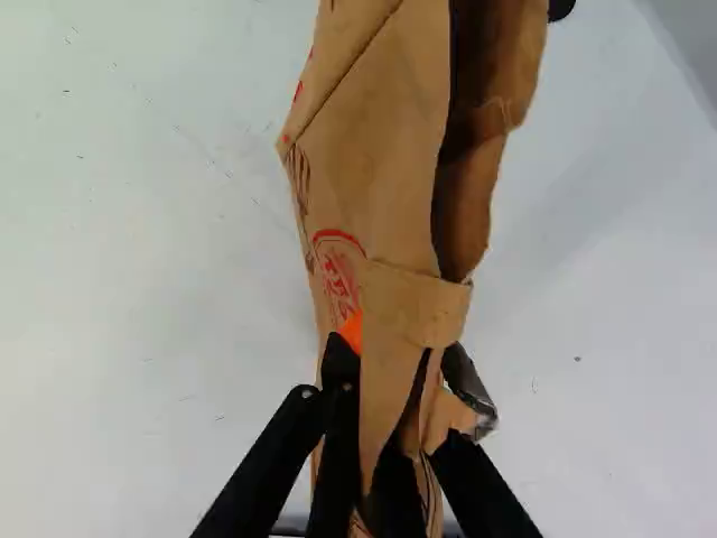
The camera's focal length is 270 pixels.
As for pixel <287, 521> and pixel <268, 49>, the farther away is pixel <287, 521>.
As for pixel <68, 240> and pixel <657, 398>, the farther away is pixel <657, 398>.
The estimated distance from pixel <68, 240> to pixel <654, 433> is 45 in.
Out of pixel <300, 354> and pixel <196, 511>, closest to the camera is pixel <300, 354>.
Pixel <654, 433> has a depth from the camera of 20 in.
